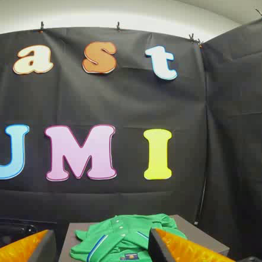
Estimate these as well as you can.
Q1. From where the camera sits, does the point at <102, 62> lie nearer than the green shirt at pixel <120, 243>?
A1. No.

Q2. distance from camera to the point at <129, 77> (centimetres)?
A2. Approximately 108.1 centimetres.

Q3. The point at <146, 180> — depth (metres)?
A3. Approximately 0.996 metres.

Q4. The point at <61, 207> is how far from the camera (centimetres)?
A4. Approximately 84.6 centimetres.

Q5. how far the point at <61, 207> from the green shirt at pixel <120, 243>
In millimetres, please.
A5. Approximately 594 millimetres.

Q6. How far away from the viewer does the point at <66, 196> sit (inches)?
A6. Approximately 34.1 inches.

